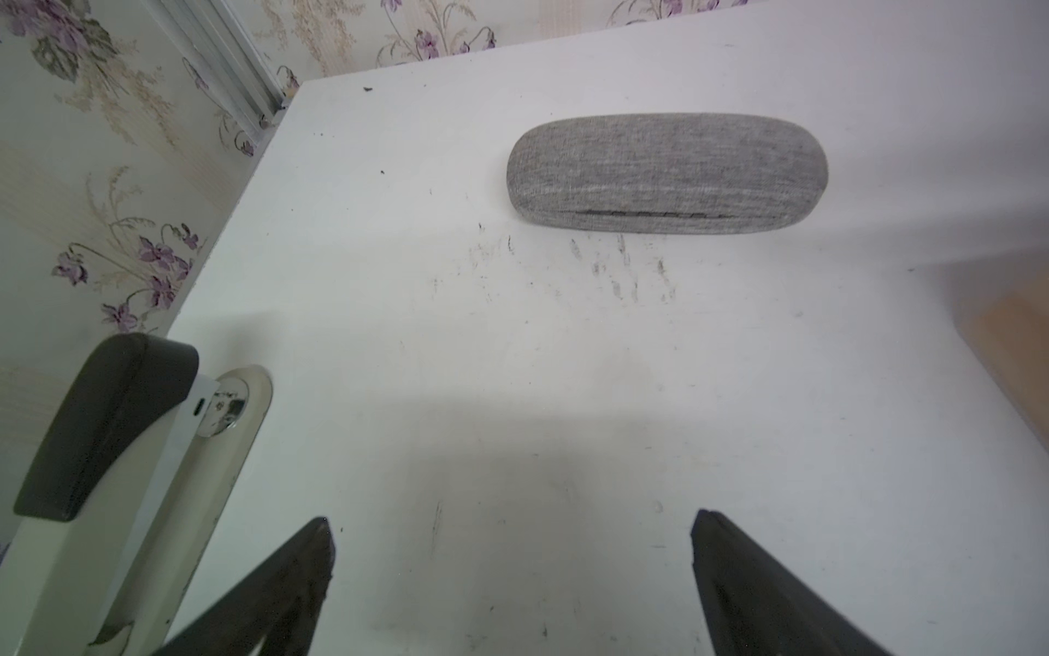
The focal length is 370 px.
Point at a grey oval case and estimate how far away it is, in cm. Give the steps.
Pixel: (679, 174)
Edge pixels: (507, 171), (827, 175)
Apparent span = √((827 − 507)² + (175 − 171)²) = 320 px
True span ≈ 15.5 cm
Distance from the camera = focal length × true span ÷ apparent span = 370 × 15.5 ÷ 320 = 17.9 cm
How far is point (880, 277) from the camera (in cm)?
17.2
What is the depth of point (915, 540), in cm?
12.4
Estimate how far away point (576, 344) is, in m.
0.180
